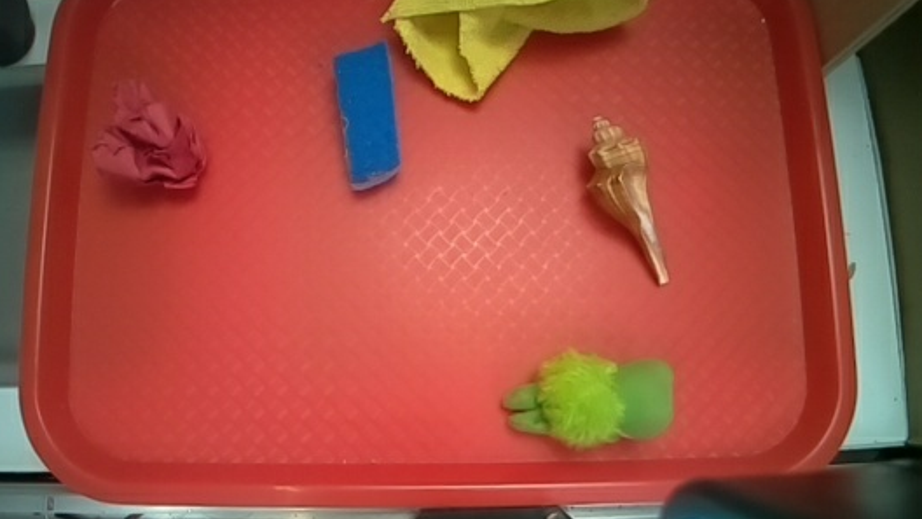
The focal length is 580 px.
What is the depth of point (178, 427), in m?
0.278
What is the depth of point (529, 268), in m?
0.284
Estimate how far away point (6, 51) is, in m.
0.290
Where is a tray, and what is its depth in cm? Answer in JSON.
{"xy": [51, 345], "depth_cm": 27.2}
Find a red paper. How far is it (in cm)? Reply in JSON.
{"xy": [145, 142], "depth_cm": 25.6}
